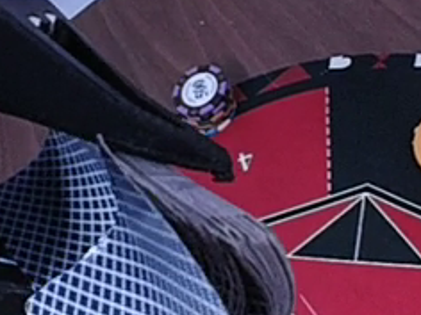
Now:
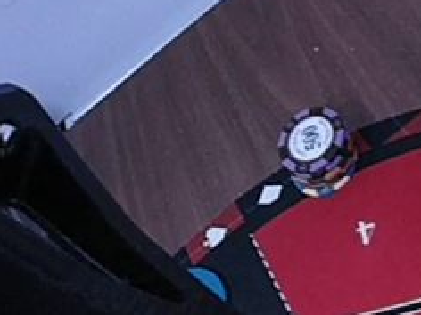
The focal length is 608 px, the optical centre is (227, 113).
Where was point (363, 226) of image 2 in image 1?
[242, 157]
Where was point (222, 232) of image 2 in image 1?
hidden
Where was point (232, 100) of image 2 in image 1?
[130, 64]
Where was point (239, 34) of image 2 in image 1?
[136, 11]
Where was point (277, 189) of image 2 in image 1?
hidden
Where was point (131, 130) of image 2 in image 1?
hidden
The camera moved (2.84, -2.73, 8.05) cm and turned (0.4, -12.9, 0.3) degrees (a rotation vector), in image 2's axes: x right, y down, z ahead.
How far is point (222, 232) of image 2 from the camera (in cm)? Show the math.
Match in image 1: hidden, so can't triangulate
Estimated depth ≈ 35.7 cm
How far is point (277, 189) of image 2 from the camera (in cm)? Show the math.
Match in image 1: hidden, so can't triangulate
Estimated depth ≈ 34.9 cm
